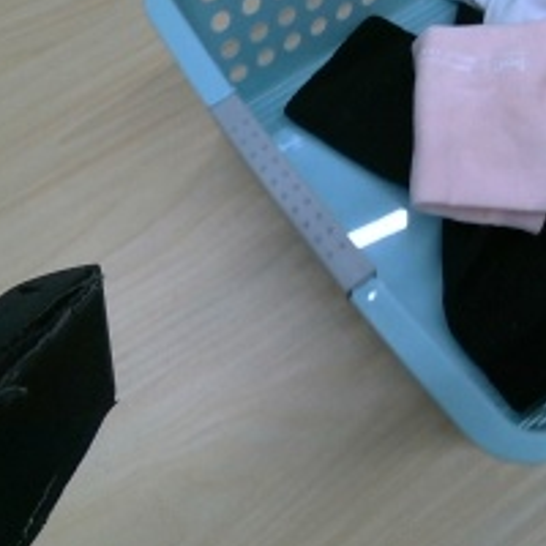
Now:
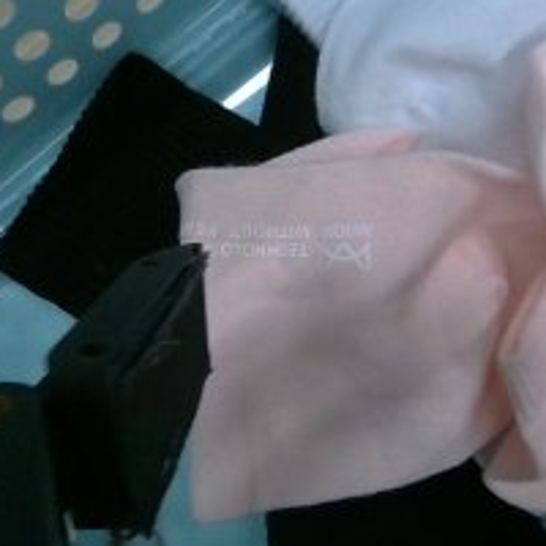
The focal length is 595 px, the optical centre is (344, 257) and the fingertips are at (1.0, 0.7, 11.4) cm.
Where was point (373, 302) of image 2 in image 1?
[525, 86]
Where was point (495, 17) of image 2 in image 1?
out of view
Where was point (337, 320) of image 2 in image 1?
[504, 96]
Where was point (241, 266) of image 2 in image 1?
[450, 70]
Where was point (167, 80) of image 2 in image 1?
[395, 27]
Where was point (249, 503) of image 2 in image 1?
[447, 198]
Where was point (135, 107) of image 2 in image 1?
[375, 38]
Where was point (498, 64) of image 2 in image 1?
out of view
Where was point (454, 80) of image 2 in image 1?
out of view
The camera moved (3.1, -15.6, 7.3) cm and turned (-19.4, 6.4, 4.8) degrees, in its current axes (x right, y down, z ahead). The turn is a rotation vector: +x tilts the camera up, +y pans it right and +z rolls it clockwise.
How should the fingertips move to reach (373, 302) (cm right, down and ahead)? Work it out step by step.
Match in image 1: (525, 86)
Lens distortion: small
Corrected for the turn = (525, 86) rotated by (19.4, -6.4, -4.8) degrees = (453, -172)
Shift in y = -172 - 302 = -474 px
Pixels from centre = -172 - 257 = -429 px
Depth = (focal length * move down - pixels from centre * move ahead) / shift = (595 * (-15.6) - (-429) * 7.3) / (-474) = (-9282 - (-3131.7)) / (-474) = -6150.3 / (-474) = 13.0 cm
Right of the camera = (x - centre x) * depth / focal length = (373 - 344) * 13.0 / 595 = 0.6 cm
Down from the camera = (y - centre y) * depth / focal length = (302 - 257) * 13.0 / 595 = 1.0 cm
Offset = (right, down, depth) - fingertips = (0.6, 1.0, 13.0) - (1.0, 0.7, 11.4) = (-0.4, 0.3, 1.6) cm
Would the fingertips close on that exact spot? maybe
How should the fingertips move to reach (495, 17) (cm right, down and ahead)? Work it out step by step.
Match in image 1: out of view, so can't triangulate
Estimated depth ≈ 14.7 cm
Right of the camera = (x - centre x) * depth / focal length = (495 - 344) * 14.7 / 595 = 3.7 cm
Down from the camera = (y - centre y) * depth / focal length = (17 - 257) * 14.7 / 595 = -5.9 cm
Offset = (right, down, depth) - fingertips = (3.7, -5.9, 14.7) - (1.0, 0.7, 11.4) = (2.7, -6.6, 3.3) cm
Would the fingertips close on that exact spot? no
